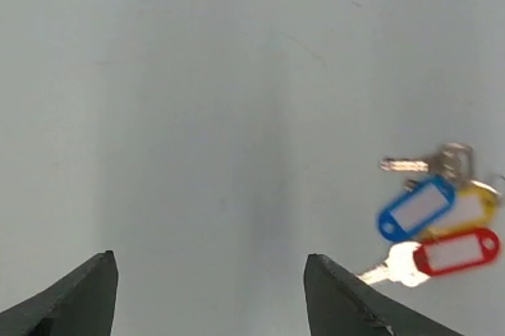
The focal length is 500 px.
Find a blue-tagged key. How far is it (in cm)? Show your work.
Pixel: (431, 198)
Edge pixels: (383, 234), (449, 184)
Apparent size = √((449 - 383)² + (234 - 184)²) = 83 px
True size ≈ 4.8 cm
Distance from the camera = focal length × true size / apparent size = 500 × 4.8 / 83 = 28.9 cm
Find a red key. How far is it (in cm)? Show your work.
Pixel: (457, 252)
Edge pixels: (414, 262), (499, 241)
Apparent size = √((499 - 414)² + (262 - 241)²) = 88 px
True size ≈ 5.0 cm
Distance from the camera = focal length × true size / apparent size = 500 × 5.0 / 88 = 28.4 cm
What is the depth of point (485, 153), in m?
0.297
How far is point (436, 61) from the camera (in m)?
0.307
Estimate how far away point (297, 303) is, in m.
0.308
